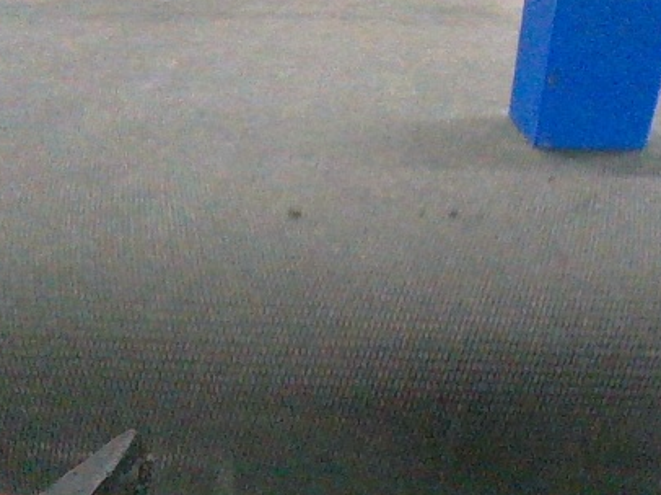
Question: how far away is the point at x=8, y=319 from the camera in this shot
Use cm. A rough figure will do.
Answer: 18cm

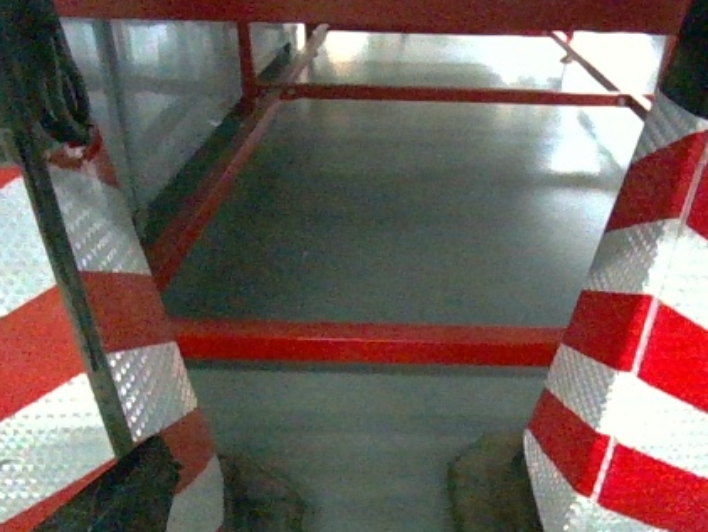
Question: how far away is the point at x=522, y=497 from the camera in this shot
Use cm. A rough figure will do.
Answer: 74cm

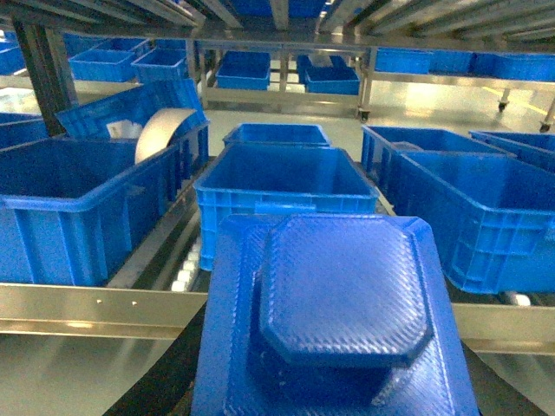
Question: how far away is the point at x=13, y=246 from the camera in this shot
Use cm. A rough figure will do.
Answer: 53cm

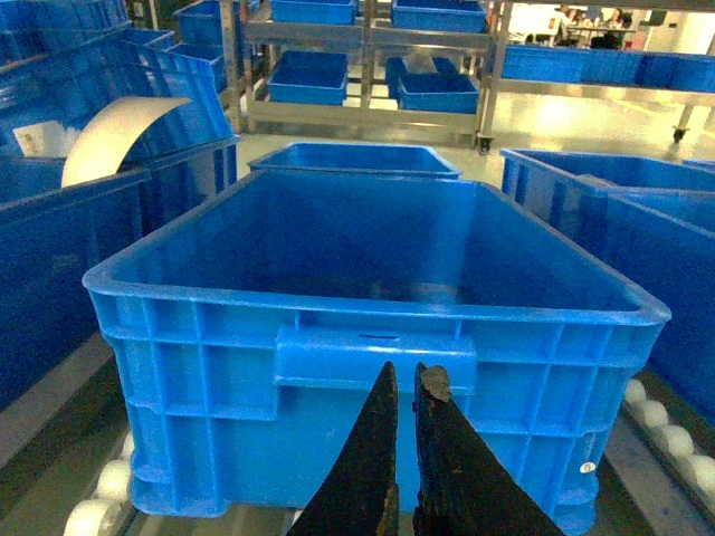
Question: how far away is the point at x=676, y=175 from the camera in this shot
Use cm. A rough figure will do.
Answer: 93cm

